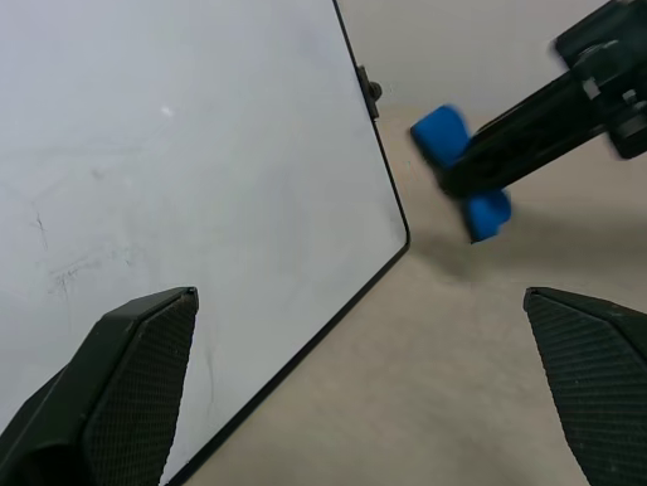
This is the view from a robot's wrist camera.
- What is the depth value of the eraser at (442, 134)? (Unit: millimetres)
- 252 mm
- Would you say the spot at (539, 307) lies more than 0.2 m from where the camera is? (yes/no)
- No
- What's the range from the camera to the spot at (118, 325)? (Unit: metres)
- 0.076 m
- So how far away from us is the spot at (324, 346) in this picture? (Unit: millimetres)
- 235 mm
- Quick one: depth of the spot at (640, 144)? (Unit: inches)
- 8.5 in
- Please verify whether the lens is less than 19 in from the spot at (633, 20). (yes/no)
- Yes
